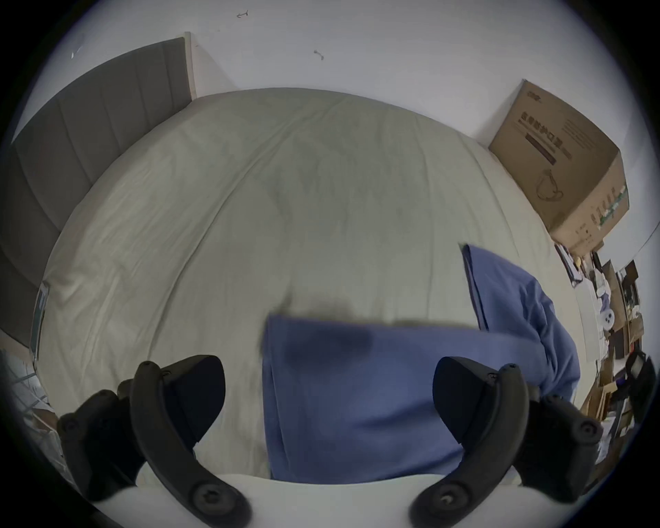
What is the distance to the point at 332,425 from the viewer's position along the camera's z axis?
0.121 m

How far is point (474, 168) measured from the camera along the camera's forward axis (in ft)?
1.367

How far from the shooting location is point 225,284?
169mm

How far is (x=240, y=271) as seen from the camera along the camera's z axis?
178 mm

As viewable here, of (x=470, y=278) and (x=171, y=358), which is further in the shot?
(x=470, y=278)

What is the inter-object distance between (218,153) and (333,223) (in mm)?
258

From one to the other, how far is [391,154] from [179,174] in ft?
1.286

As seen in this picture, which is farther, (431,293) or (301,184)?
(301,184)

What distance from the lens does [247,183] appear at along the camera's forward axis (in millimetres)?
239

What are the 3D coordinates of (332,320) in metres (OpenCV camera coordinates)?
(0.002, 0.049, 0.168)

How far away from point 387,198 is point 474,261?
15.4cm

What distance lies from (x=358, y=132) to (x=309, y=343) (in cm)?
42.8

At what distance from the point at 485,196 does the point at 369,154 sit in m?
0.291

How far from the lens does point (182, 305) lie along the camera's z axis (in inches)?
5.94

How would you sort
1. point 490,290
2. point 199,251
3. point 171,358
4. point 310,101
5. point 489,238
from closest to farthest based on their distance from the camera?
point 171,358 → point 199,251 → point 490,290 → point 489,238 → point 310,101

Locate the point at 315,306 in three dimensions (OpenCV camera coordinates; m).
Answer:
(-0.014, 0.037, 0.173)

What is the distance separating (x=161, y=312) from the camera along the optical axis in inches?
5.58

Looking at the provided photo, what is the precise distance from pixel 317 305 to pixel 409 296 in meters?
0.096

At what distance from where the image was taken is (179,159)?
262mm

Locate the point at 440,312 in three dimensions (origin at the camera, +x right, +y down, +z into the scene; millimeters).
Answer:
(120, 52, 187)

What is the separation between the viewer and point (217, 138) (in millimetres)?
303

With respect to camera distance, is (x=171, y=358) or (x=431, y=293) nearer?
(x=171, y=358)

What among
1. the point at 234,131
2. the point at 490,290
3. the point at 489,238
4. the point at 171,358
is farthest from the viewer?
the point at 234,131
